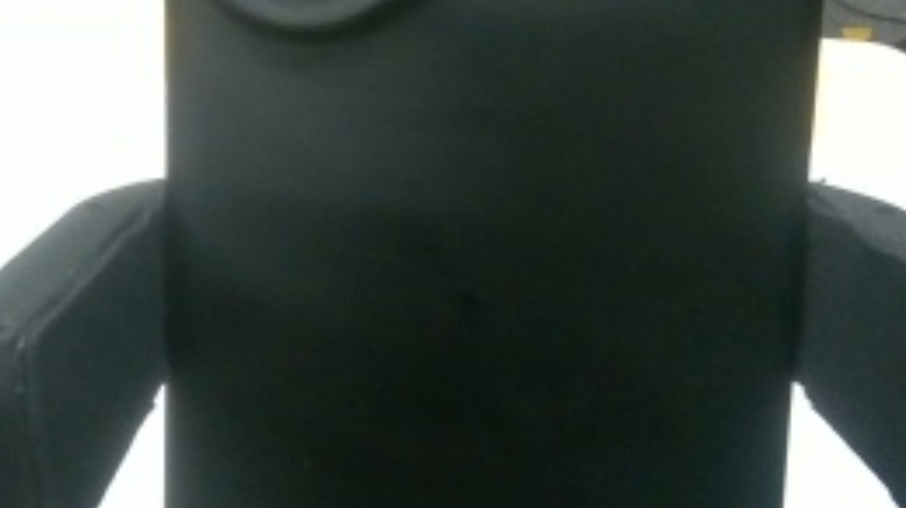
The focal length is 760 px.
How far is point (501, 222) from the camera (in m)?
0.079
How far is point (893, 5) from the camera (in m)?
1.436
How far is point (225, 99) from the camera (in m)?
0.079
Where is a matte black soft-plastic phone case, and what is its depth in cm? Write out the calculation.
Location: (487, 131)
Opposite edges: (169, 164), (806, 164)
Span in pixels = 806 − 169 = 637 px
True span ≈ 6.7 cm
Depth = focal length × true span / span in pixels = 760 × 6.7 / 637 = 8.0 cm
